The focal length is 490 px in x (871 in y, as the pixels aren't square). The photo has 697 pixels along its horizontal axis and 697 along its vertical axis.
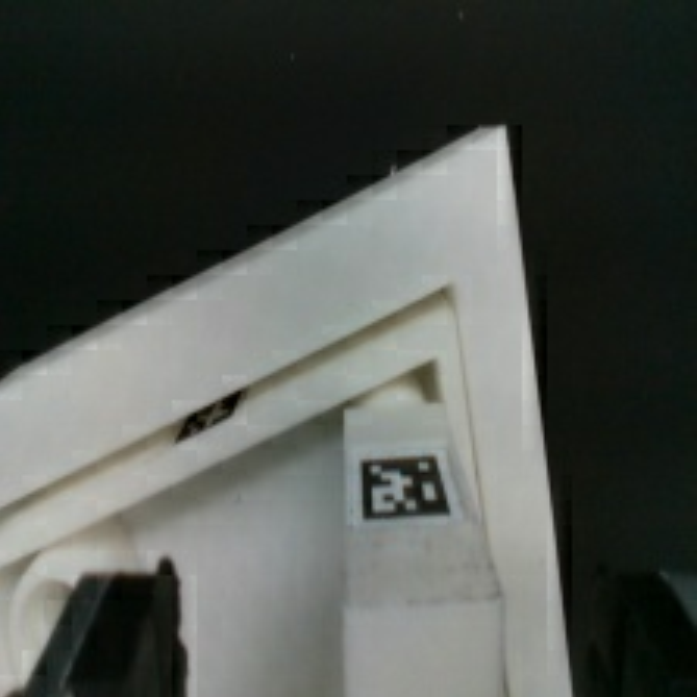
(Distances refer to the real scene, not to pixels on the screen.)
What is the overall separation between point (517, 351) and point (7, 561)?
16.4 centimetres

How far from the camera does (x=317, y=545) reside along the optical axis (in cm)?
18.0

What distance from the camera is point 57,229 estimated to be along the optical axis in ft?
0.557

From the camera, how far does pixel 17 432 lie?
5.90 inches

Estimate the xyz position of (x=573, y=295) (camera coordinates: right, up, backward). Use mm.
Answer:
(78, 10, -170)

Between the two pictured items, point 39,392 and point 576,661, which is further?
point 576,661

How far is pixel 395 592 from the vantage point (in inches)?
3.52

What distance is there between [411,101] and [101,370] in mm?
106

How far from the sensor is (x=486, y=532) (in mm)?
151

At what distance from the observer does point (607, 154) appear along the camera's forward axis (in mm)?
164

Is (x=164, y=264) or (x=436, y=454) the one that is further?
(x=164, y=264)

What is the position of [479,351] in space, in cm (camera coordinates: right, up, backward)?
(3.8, -0.1, -14.4)

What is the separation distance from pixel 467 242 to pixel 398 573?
0.066 m

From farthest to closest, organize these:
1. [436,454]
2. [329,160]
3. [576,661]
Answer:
1. [576,661]
2. [329,160]
3. [436,454]

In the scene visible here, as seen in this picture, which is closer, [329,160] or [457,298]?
[457,298]

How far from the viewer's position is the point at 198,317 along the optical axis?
143 millimetres

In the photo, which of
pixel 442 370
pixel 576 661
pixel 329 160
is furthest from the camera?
pixel 576 661

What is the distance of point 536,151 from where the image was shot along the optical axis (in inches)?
6.46

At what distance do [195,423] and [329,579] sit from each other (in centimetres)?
6.1

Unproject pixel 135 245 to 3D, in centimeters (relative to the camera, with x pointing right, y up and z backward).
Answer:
(-7.3, 2.0, -17.0)

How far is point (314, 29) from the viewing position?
160 millimetres

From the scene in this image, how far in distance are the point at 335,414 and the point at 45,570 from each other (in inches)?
3.85

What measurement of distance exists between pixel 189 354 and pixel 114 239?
47mm
